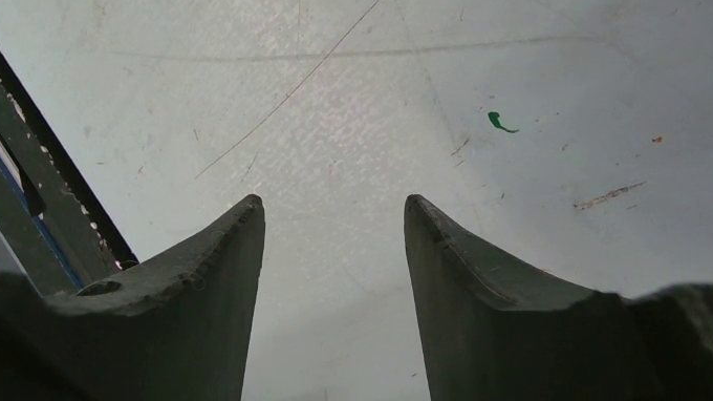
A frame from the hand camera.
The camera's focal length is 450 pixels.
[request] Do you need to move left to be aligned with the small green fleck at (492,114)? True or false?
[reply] False.
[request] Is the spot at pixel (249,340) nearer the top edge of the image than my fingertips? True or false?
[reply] False.
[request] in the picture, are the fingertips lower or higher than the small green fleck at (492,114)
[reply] Lower.
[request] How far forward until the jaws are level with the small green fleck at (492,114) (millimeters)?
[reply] 41 mm.
